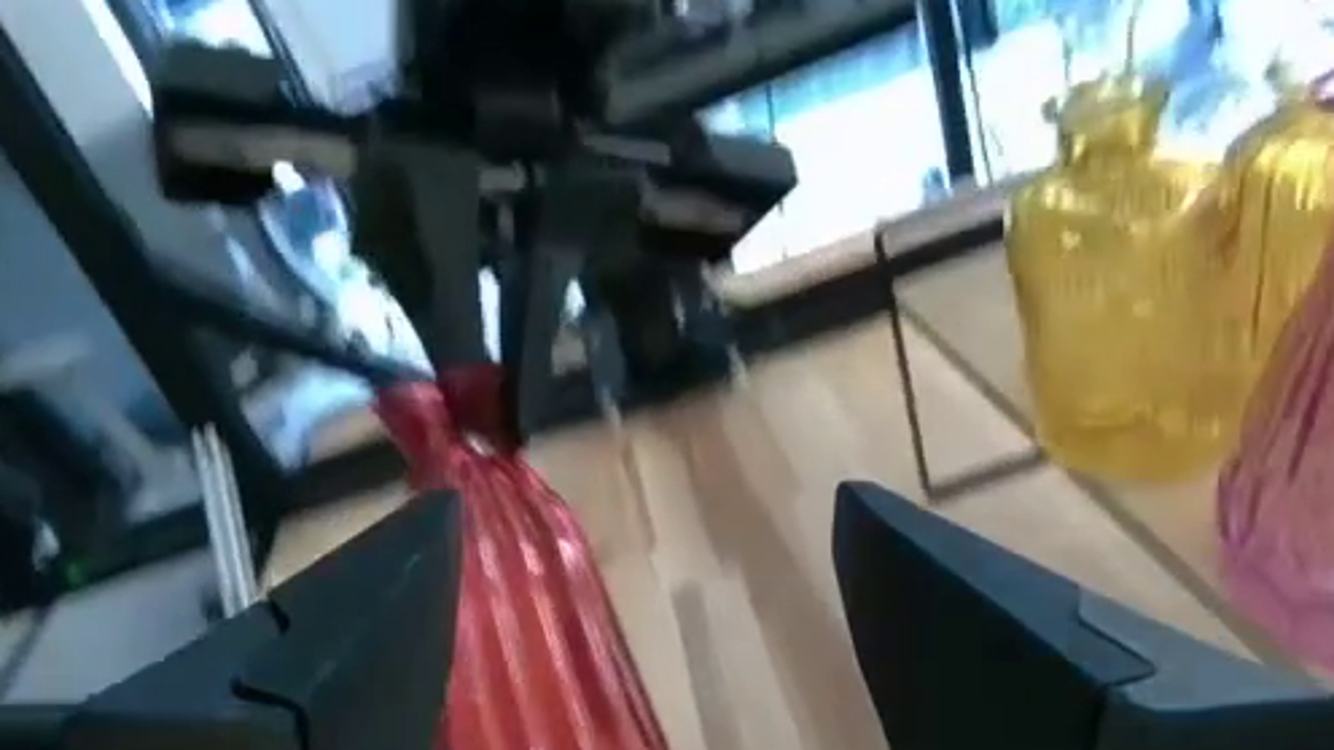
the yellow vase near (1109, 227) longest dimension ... 13 centimetres.
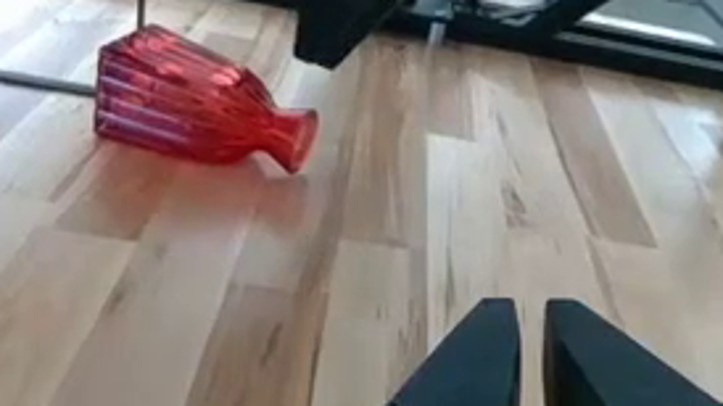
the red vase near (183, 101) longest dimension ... 12 centimetres.
